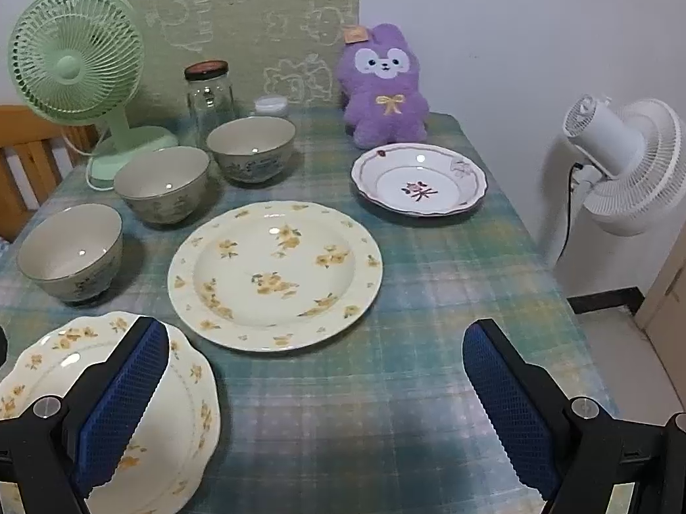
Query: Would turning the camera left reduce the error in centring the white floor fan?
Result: no
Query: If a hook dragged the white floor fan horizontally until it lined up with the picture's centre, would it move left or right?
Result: left
